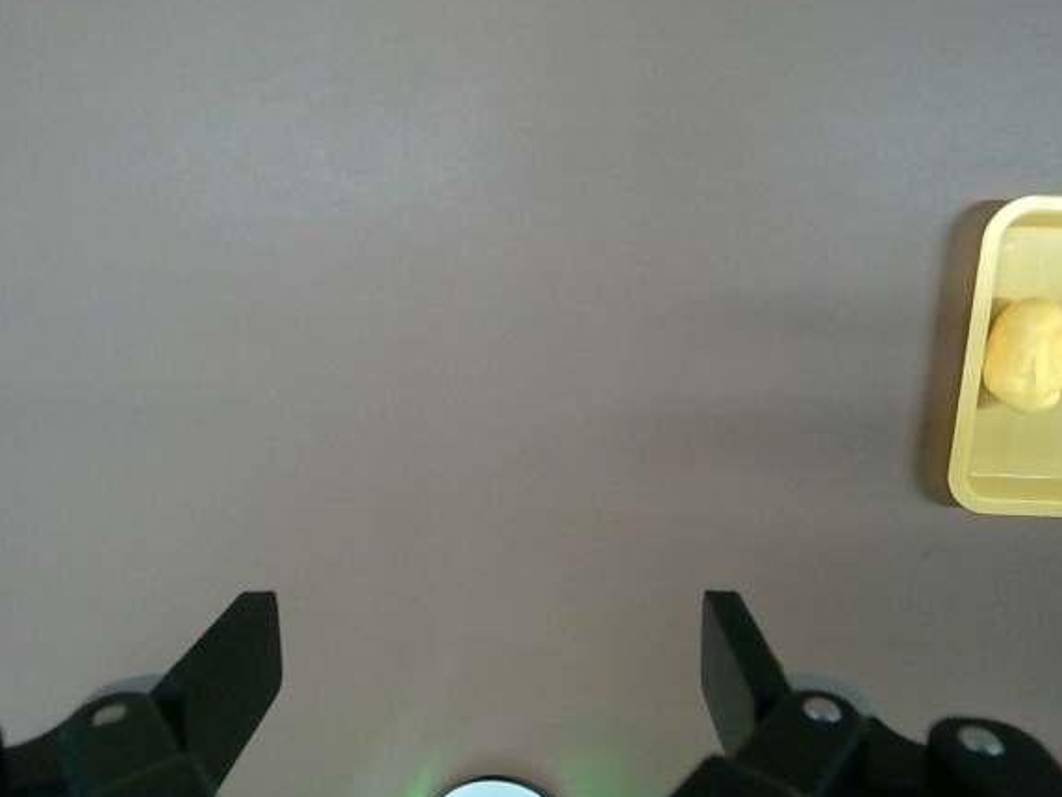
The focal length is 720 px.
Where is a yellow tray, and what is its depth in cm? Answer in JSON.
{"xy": [1053, 462], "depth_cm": 61.1}
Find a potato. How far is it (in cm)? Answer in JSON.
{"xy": [1033, 336], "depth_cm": 54.8}
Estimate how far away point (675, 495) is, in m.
0.636
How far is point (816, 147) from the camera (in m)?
0.572
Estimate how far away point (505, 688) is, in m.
0.684
